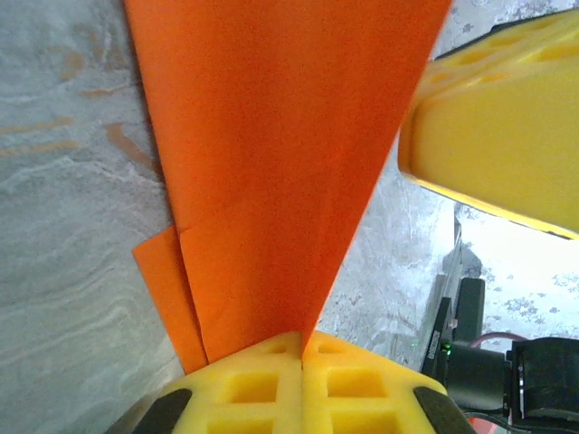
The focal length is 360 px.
* **the point at (278, 150) camera range (inches):** 3
* **the point at (536, 127) or the point at (358, 66) farther away:** point at (358, 66)
* **nearest to cam (the point at (531, 166)|the point at (480, 353)):** point at (531, 166)
